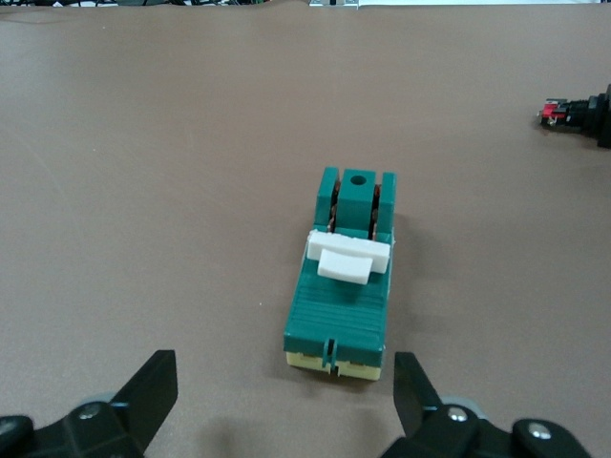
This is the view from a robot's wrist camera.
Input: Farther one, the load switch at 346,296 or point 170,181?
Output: point 170,181
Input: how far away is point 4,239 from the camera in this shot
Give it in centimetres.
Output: 24.7 cm
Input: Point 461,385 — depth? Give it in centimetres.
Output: 16.9 cm
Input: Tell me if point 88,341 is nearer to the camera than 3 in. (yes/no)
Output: no
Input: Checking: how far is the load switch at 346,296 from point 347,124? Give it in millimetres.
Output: 215 mm
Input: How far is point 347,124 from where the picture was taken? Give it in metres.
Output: 0.341 m
